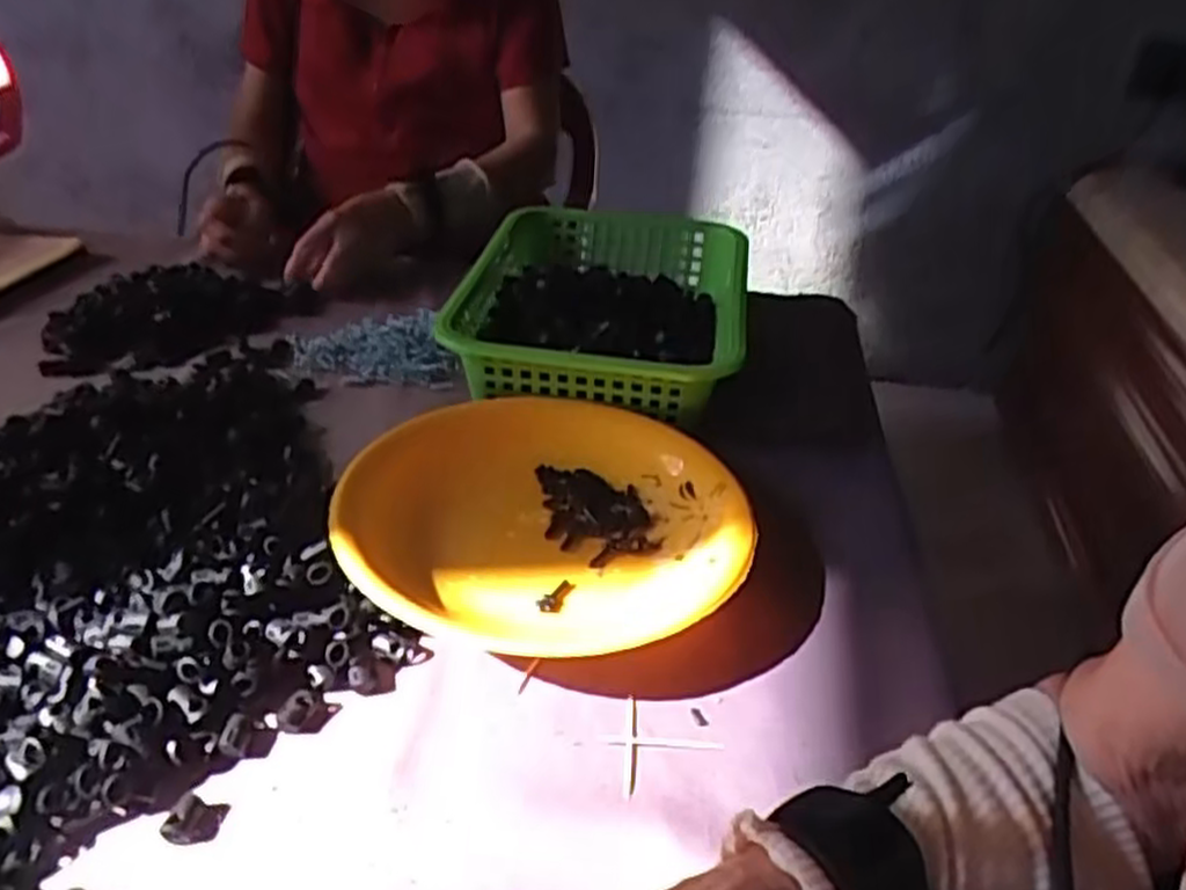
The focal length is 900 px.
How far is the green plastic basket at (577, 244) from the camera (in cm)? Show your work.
Endpoints: (435, 316), (745, 356)
True span ≈ 26.9 cm
Span in the image = √((745 - 435)² + (356 - 316)²) = 313 px
Depth = focal length × true span / span in the image = 900 × 26.9 / 313 = 77.3 cm
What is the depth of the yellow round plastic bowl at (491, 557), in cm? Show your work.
Endpoints: (329, 530), (758, 530)
True span ≈ 26.6 cm
Span in the image = 758 - 329 = 429 px
Depth = focal length × true span / span in the image = 900 × 26.6 / 429 = 55.8 cm
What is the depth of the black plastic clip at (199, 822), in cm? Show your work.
Endpoints: (197, 794), (171, 844)
True span ≈ 2.4 cm
Span in the image = √((197 - 171)² + (844 - 794)²) = 56 px
Depth = focal length × true span / span in the image = 900 × 2.4 / 56 = 38.6 cm
